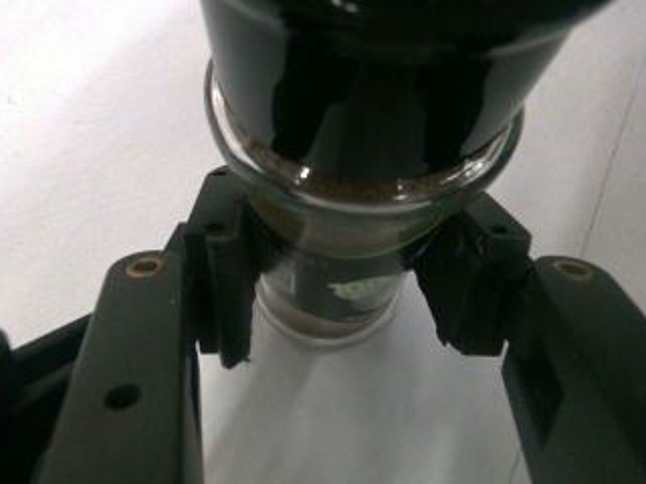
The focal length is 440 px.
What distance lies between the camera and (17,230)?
0.426ft

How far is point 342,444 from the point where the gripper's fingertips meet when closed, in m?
0.056

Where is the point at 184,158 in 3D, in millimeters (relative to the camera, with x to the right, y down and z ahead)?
(-46, -28, 145)

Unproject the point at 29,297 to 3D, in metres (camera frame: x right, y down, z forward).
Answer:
(-0.084, 0.016, 0.121)

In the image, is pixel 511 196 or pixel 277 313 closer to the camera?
pixel 277 313

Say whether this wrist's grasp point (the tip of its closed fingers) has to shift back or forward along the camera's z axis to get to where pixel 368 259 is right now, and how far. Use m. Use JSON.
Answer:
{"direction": "back", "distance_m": 0.048}

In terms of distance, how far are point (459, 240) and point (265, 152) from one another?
0.035m

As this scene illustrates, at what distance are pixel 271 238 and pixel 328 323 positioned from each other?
0.033 meters

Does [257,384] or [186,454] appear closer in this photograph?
[186,454]

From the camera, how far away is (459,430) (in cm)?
11.3

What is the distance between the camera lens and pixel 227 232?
6.0 centimetres

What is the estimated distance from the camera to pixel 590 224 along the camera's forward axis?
0.142 metres

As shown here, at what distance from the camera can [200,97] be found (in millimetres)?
156

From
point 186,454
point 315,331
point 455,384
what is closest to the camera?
point 186,454

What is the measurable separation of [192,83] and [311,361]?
0.358 ft

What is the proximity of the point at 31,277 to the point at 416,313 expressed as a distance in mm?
112

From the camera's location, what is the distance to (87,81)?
157mm

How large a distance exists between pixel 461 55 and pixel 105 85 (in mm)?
161

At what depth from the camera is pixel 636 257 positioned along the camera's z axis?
13.8 cm

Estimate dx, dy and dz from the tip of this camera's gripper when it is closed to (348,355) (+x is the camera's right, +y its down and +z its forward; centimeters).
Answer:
(0.6, 3.6, 1.2)

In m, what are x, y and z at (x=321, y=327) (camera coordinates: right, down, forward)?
(0.000, 0.018, 0.094)

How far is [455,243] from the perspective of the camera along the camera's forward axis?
68mm

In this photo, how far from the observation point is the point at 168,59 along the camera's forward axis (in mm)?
164

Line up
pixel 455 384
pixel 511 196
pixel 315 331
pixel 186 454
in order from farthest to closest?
pixel 511 196 > pixel 455 384 > pixel 315 331 > pixel 186 454

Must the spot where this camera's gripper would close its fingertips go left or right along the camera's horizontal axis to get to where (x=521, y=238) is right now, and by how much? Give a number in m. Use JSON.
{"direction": "right", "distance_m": 0.027}

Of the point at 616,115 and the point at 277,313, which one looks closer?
the point at 277,313
